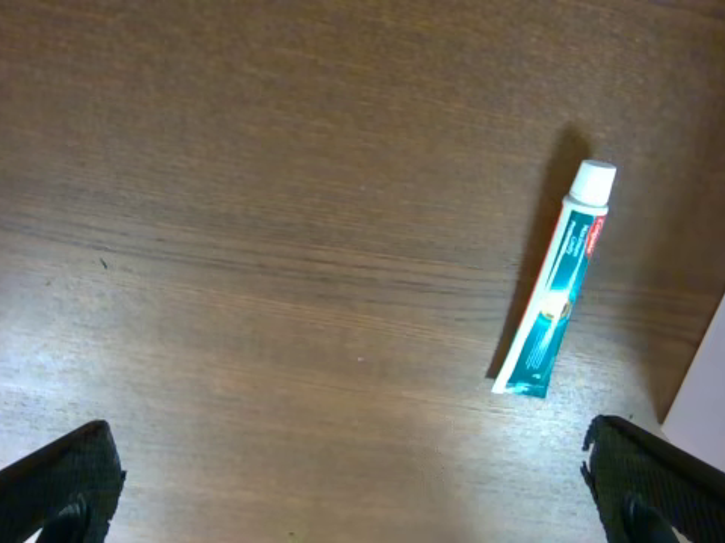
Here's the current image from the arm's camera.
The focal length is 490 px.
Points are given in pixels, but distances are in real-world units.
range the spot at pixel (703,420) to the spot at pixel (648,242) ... 0.11 meters
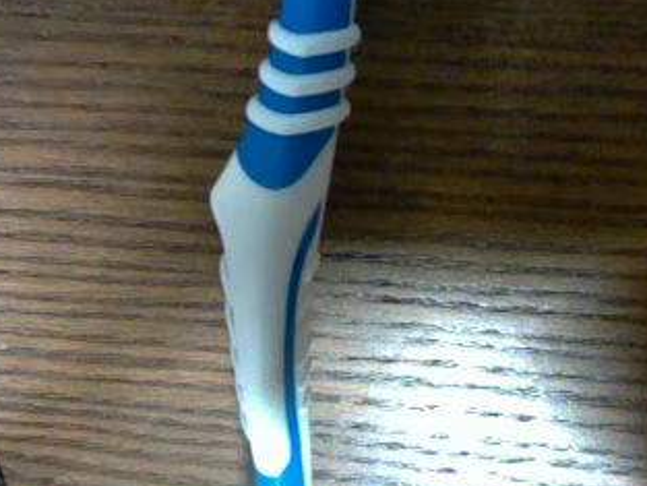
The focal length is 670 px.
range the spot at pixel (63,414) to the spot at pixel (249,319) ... 0.04 meters
